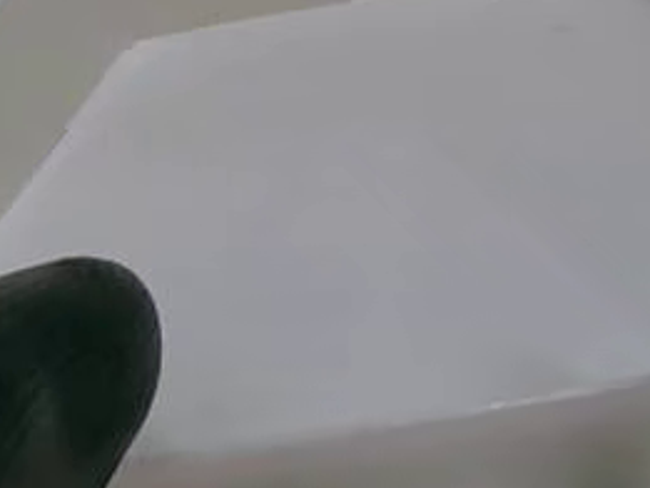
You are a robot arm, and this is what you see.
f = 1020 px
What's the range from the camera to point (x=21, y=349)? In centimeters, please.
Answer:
Depth: 7.7 cm.
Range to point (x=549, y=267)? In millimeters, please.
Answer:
About 145 mm from the camera.
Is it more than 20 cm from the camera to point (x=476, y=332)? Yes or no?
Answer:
no
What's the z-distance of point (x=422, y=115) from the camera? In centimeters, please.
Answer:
16.9 cm, roughly.
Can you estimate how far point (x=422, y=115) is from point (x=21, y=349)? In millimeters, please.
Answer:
Around 105 mm, point to point.
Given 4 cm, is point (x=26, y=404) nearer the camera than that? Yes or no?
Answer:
no
